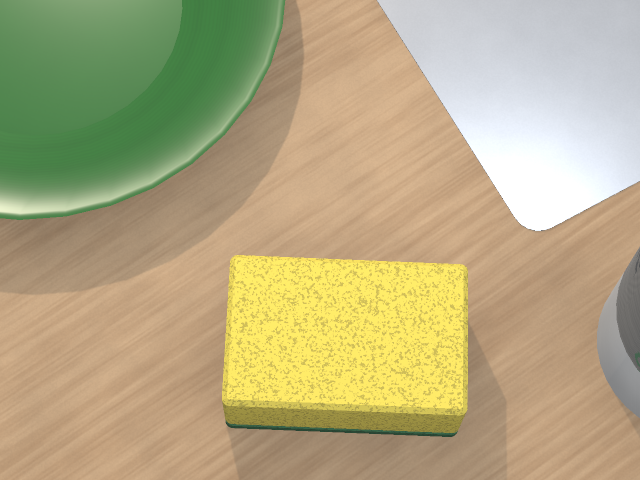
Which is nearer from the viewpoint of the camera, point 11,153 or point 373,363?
point 373,363

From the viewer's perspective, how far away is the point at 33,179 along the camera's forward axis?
0.63 metres

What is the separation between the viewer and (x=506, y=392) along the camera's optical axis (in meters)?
0.62

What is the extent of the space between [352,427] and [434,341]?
5.0cm

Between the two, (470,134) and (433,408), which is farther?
(470,134)

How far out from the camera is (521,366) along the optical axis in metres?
0.62

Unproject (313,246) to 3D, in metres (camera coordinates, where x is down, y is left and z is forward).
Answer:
(0.003, 0.003, 0.640)

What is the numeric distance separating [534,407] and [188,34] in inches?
8.53

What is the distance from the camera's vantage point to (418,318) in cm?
58.9

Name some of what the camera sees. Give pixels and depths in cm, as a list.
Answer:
- sponge (346,346): 58.5 cm

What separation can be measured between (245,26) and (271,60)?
2.3 centimetres

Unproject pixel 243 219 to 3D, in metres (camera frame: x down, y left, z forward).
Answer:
(-0.009, 0.032, 0.644)

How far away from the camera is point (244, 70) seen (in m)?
0.65

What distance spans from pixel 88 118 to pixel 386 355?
17.1 centimetres

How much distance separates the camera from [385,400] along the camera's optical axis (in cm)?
57.8

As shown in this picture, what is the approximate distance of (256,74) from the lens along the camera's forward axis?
64.2 cm

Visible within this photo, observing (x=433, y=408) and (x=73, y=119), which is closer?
(x=433, y=408)

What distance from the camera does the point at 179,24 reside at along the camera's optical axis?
670 mm
